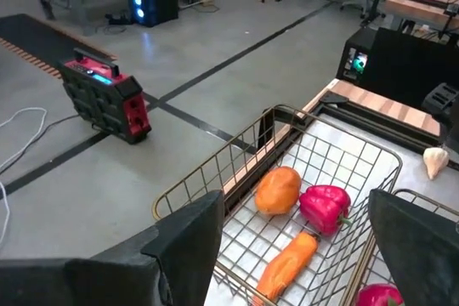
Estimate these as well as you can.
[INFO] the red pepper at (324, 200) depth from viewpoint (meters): 0.408
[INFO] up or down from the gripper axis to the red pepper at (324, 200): down
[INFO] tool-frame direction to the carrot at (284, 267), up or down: down
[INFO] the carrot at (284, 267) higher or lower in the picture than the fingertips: lower
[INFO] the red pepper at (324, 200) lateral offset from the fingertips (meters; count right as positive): 0.067
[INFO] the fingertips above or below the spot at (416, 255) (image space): above
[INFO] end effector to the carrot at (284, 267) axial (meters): 0.185
